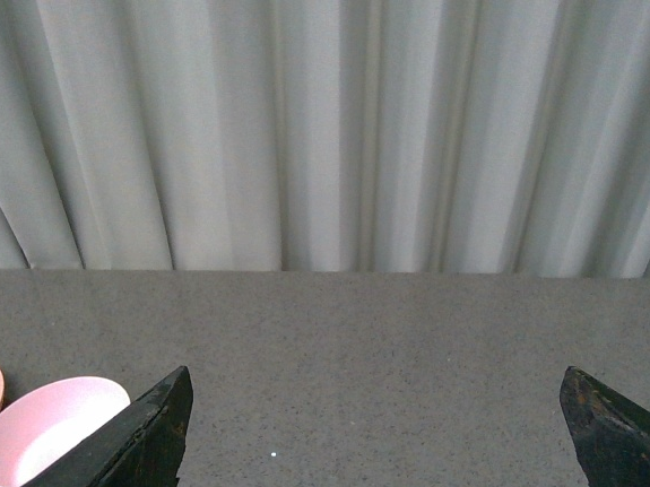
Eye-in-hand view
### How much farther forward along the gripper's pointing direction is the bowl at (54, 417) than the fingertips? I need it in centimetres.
22.8 centimetres.

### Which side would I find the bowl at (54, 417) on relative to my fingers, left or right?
Left.

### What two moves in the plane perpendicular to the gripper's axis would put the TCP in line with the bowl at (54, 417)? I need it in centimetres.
Left by 27.5 centimetres and down by 26.4 centimetres.

